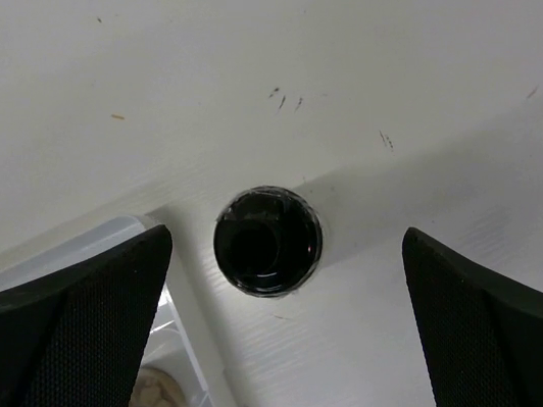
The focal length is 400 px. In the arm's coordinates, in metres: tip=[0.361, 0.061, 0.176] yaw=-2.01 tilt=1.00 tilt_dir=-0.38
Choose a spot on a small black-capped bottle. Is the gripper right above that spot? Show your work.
Small black-capped bottle: pixel (263, 238)
Where the gripper would land: (297, 236)
Gap right in the image: about -0.014 m
Gap up in the image: about -0.001 m
Image right, in the arm's axes = (cos(yaw), sin(yaw)) = (cos(-2.01), sin(-2.01)) = (-0.425, -0.905)
Image up, in the arm's axes = (-sin(yaw), cos(yaw)) = (0.905, -0.425)
Move = gap right * image right + gap up * image up = -0.014 * (-0.425, -0.905) + (-0.001) * (0.905, -0.425) = (0.005, 0.013) m
Goal = tip + move = (0.361, 0.061) + (0.005, 0.013) = (0.366, 0.074) m
Length of the move = sqrt(0.005^2 + 0.013^2) = 0.014 m
Lined up (within 0.02 m)? 0.014 < 0.02, so yes
